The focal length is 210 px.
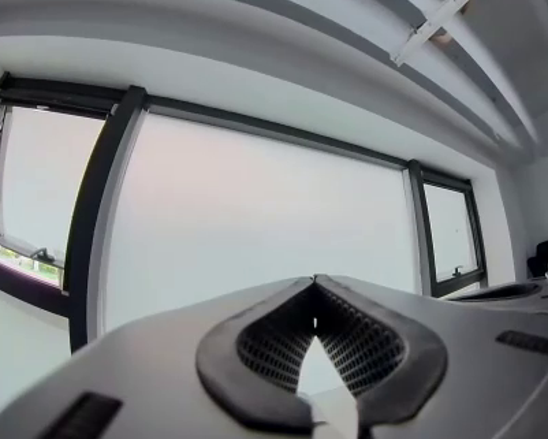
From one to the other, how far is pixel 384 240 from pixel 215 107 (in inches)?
44.53

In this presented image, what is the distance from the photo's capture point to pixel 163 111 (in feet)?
2.692

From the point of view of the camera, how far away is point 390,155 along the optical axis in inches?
44.66

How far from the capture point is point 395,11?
0.451m

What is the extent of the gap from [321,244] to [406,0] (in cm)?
110.5

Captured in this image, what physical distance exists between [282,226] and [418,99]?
1074mm

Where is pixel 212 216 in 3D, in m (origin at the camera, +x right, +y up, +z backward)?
(-0.252, 0.008, -0.856)

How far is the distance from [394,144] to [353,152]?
0.835 feet

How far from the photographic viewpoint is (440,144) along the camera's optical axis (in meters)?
0.909

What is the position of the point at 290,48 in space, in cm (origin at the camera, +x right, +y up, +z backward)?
(4.4, 71.4, -68.5)

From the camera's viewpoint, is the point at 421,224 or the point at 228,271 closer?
the point at 228,271

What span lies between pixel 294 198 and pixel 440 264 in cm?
114.1

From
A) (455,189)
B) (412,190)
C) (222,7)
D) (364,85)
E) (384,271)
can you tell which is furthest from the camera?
(455,189)

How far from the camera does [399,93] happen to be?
33.85 inches

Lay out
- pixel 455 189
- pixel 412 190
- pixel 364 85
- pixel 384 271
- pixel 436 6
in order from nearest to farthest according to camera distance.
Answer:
pixel 436 6
pixel 364 85
pixel 384 271
pixel 412 190
pixel 455 189

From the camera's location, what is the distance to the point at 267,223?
91.6 cm

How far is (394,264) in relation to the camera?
1073 millimetres

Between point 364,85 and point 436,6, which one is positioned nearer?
point 436,6

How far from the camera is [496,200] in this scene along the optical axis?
3.803ft

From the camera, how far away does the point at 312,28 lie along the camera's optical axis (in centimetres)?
59.8

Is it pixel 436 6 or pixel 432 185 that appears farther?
pixel 432 185

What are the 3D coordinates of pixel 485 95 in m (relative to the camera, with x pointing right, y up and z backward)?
(1.255, 0.696, -0.685)

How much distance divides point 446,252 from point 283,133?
1.399 meters
